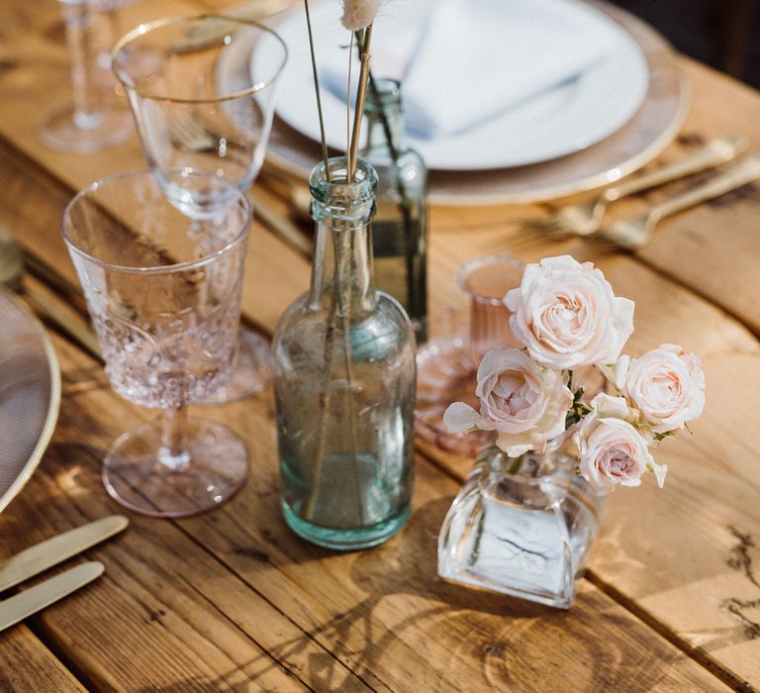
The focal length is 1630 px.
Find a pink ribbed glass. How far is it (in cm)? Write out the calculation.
Position in the image: (464, 350)
Opposite edges: (432, 444), (496, 255)
Span in pixels = √((496 − 432)² + (444 − 255)²) = 200 px
True span ≈ 10.3 cm
Depth = focal length × true span ÷ span in pixels = 1630 × 10.3 ÷ 200 = 83.9 cm
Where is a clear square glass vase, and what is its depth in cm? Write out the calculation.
Position in the image: (522, 527)
Opposite edges: (438, 572), (591, 489)
Span in pixels = √((591 − 438)² + (572 − 489)²) = 174 px
True span ≈ 7.9 cm
Depth = focal length × true span ÷ span in pixels = 1630 × 7.9 ÷ 174 = 74.0 cm
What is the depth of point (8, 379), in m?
0.80
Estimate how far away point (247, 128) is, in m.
0.88
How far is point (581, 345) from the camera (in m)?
0.65
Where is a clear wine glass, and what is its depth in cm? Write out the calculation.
Position in the image: (205, 122)
Opposite edges: (187, 18), (249, 392)
Span in pixels = √((249 − 187)² + (392 − 18)²) = 379 px
True span ≈ 20.8 cm
Depth = focal length × true span ÷ span in pixels = 1630 × 20.8 ÷ 379 = 89.5 cm
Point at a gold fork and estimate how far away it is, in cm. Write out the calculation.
Position in the image: (659, 176)
Opposite edges: (528, 230), (744, 139)
Span in pixels = √((744 − 528)² + (230 − 139)²) = 234 px
True span ≈ 13.7 cm
Depth = focal length × true span ÷ span in pixels = 1630 × 13.7 ÷ 234 = 95.4 cm
